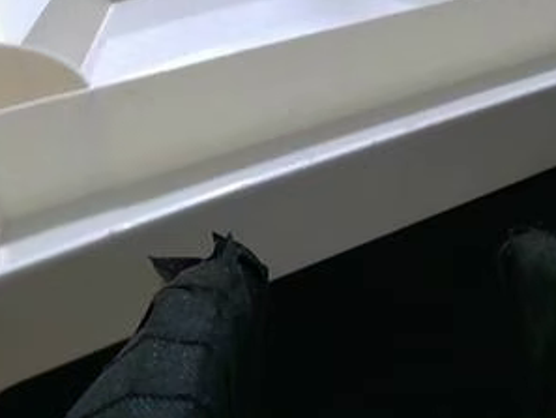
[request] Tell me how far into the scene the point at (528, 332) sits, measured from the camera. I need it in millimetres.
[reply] 98 millimetres
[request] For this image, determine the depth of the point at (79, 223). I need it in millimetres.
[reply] 180 millimetres
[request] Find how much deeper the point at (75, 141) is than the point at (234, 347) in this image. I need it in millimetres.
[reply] 97 millimetres
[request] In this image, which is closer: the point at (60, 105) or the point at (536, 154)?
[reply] the point at (60, 105)
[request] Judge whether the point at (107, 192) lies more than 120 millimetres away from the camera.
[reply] yes
